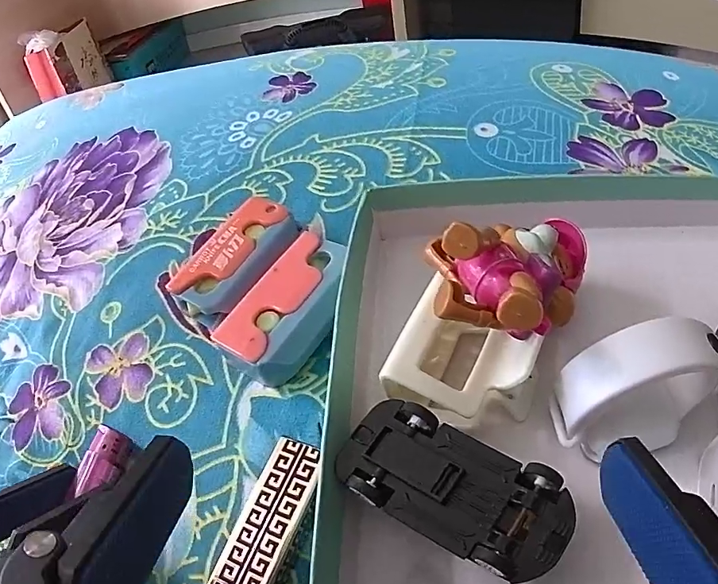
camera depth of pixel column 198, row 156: 0.315 metres
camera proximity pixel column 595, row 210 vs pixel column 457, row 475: pixel column 457, row 475
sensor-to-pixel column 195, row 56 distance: 1.584 metres
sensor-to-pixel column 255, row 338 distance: 0.193 metres
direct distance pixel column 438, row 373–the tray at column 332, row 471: 0.047 metres
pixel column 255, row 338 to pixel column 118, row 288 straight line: 0.111 metres
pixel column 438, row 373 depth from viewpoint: 0.158 metres
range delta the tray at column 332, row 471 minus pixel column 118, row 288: -0.105 metres
